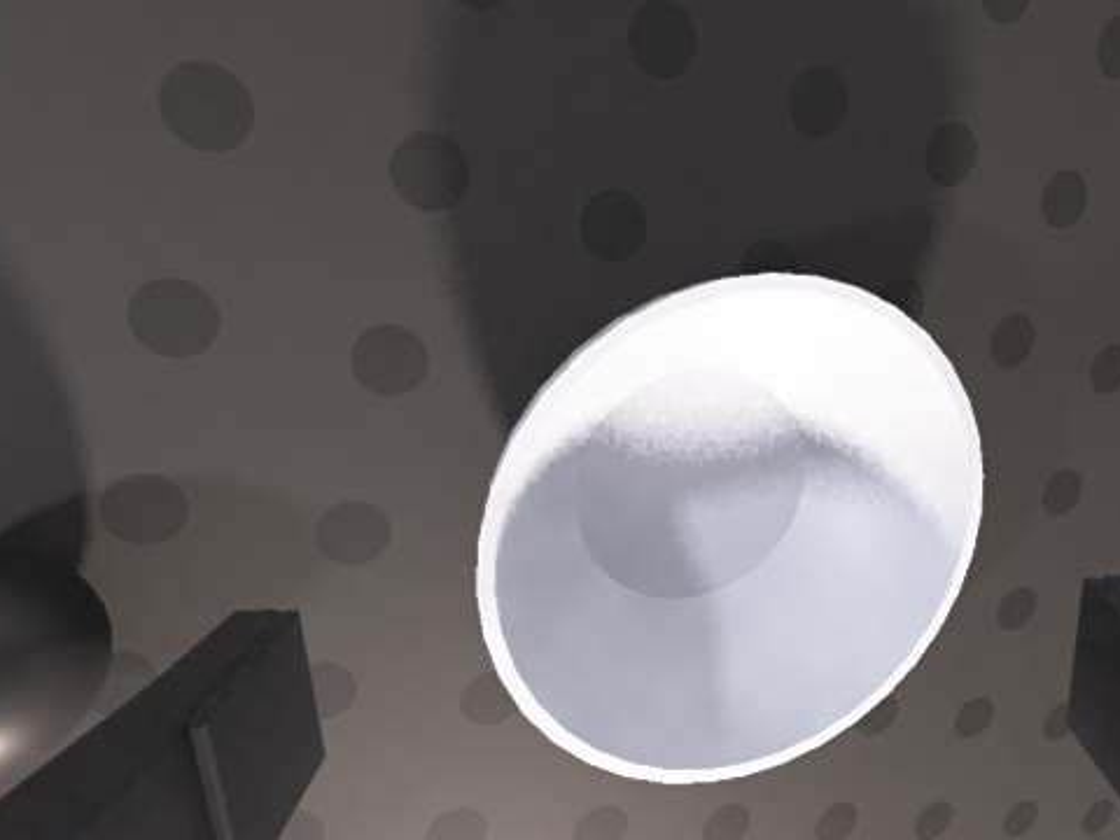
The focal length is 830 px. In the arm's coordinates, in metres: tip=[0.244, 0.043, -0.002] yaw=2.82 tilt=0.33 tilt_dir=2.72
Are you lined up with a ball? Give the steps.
Ball: pixel (12, 659)
Going straight down, the gripper lands at: (573, 478)
Gap right in the picture ~ -0.095 m
Gap up in the picture ~ -0.002 m
Picture right, in the arm's axes = (cos(yaw), sin(yaw)) = (cos(2.82), sin(2.82)) = (-0.949, 0.316)
Picture up, in the arm's axes = (-sin(yaw), cos(yaw)) = (-0.316, -0.949)
Move = gap right * picture right + gap up * picture up = -0.095 * (-0.949, 0.316) + (-0.002) * (-0.316, -0.949) = (0.091, -0.028) m
New position = tip + move = (0.244, 0.043) + (0.091, -0.028) = (0.335, 0.015) m
Length of the move = sqrt(0.091**2 + (-0.028)**2) = 0.095 m
Lined up (within 0.02 m)? 0.095 >= 0.02, so no
